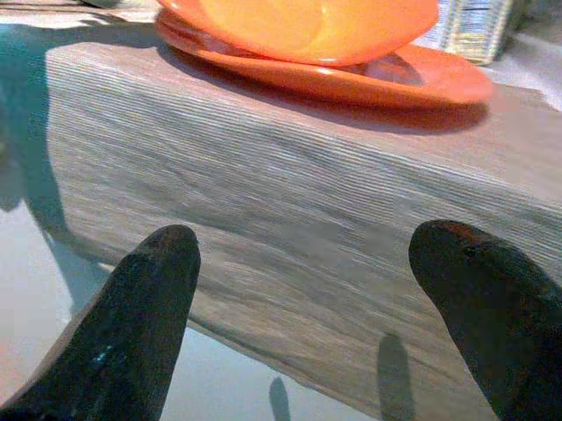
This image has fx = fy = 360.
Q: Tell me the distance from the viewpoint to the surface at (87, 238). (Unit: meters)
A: The surface at (87, 238) sits about 0.240 m away.
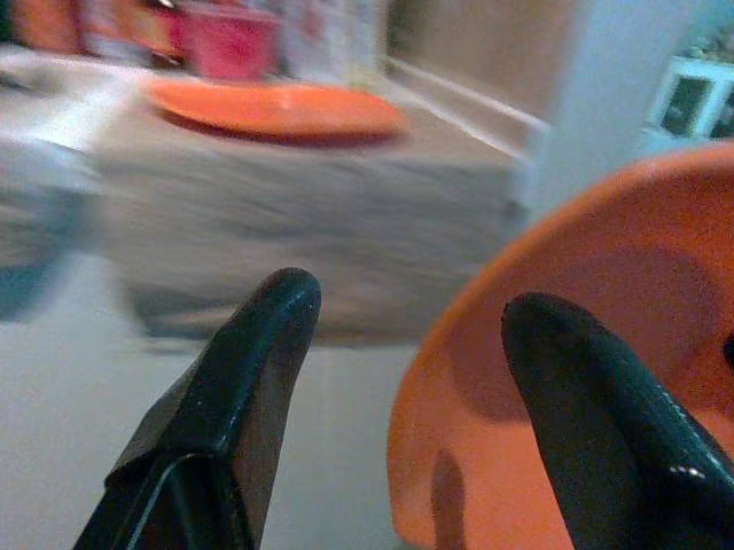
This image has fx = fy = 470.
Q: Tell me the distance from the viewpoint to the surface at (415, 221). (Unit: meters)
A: The surface at (415, 221) sits about 0.403 m away.
